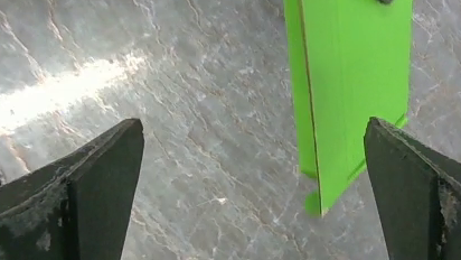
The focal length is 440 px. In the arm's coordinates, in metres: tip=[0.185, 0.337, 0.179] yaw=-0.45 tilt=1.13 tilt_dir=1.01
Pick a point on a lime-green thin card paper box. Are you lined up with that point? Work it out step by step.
Lime-green thin card paper box: pixel (348, 40)
Where the gripper would land, going straight down: (201, 157)
Gap right in the picture: about 0.046 m
Gap up in the picture: about 0.040 m
Picture right, in the arm's axes = (cos(yaw), sin(yaw)) = (cos(-0.45), sin(-0.45)) = (0.900, -0.435)
Picture up, in the arm's axes = (-sin(yaw), cos(yaw)) = (0.435, 0.900)
Move = gap right * picture right + gap up * picture up = 0.046 * (0.900, -0.435) + 0.040 * (0.435, 0.900) = (0.059, 0.016) m
Target = tip + move = (0.185, 0.337) + (0.059, 0.016) = (0.244, 0.353) m
Distance to move = sqrt(0.059^2 + 0.016^2) = 0.061 m
Lined up (within 0.02 m)? 0.061 >= 0.02, so no
